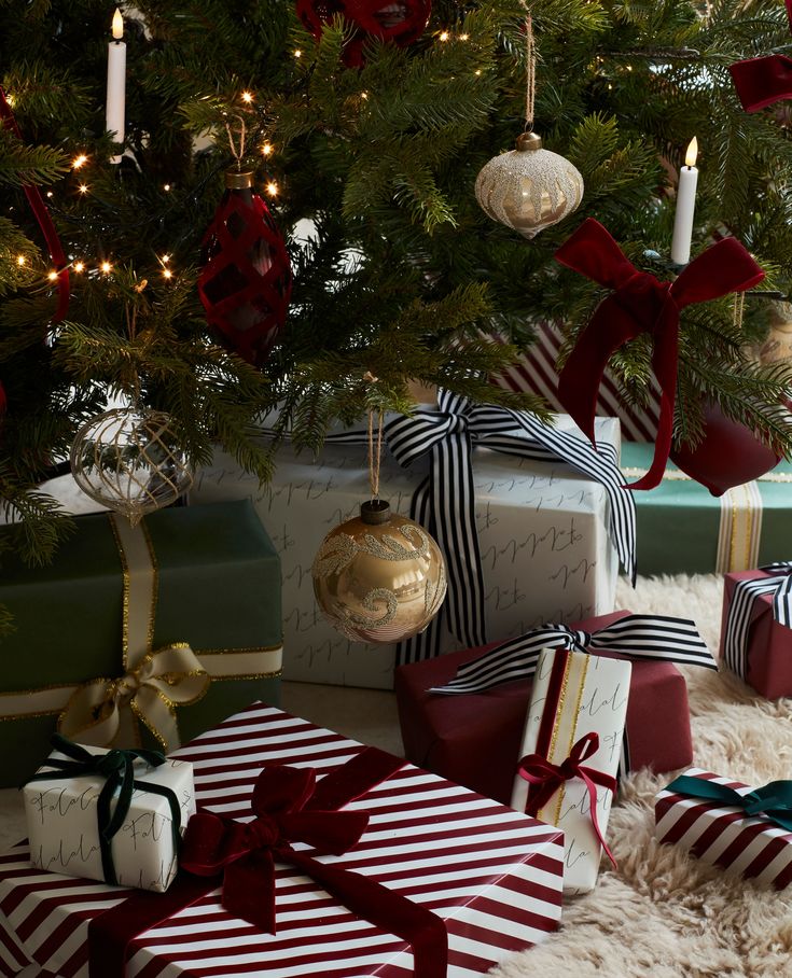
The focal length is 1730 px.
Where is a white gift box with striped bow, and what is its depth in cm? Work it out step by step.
Position in the image: (511, 528)
Edges: (191, 499), (611, 541)
Apparent size = √((611 - 191)² + (541 - 499)²) = 422 px
True size ≈ 33.5 cm
Depth = focal length × true size / apparent size = 1730 × 33.5 / 422 = 137.3 cm
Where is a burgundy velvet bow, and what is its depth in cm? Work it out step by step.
Position in the image: (641, 317)
Edges: (587, 435), (723, 239)
Apparent size = √((723 - 587)² + (435 - 239)²) = 239 px
True size ≈ 14.5 cm
Depth = focal length × true size / apparent size = 1730 × 14.5 / 239 = 105.0 cm
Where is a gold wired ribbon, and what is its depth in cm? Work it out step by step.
Position in the image: (140, 665)
Edges: (127, 744), (144, 529)
Apparent size = √((144 - 127)² + (744 - 529)²) = 216 px
True size ≈ 15.7 cm
Depth = focal length × true size / apparent size = 1730 × 15.7 / 216 = 125.7 cm
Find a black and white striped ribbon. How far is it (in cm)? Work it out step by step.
Position in the image: (606, 639)
Edges: (429, 690), (698, 634)
Apparent size = √((698 - 429)² + (690 - 634)²) = 275 px
True size ≈ 20.5 cm
Depth = focal length × true size / apparent size = 1730 × 20.5 / 275 = 129.0 cm
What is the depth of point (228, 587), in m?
1.267
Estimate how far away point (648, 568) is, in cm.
156.2
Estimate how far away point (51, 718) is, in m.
1.259
